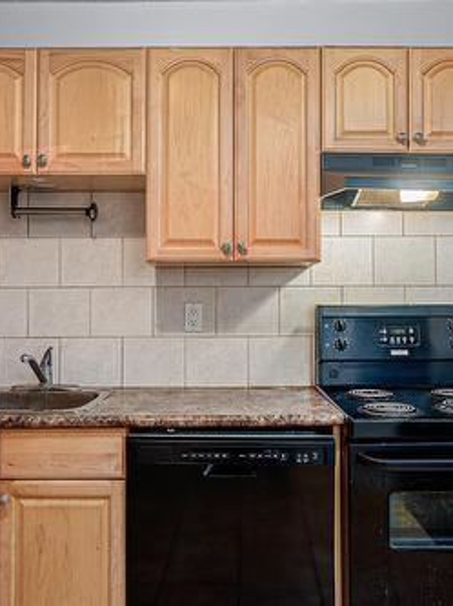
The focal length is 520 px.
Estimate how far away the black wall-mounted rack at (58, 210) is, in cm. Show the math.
Edge pixels: (9, 201), (97, 205)
Actual span ≈ 37.6 cm
Apparent span = √((97 - 9)² + (205 - 201)²) = 88 px
Depth = focal length · actual span / apparent span = 520 · 37.6 / 88 = 222.2 cm
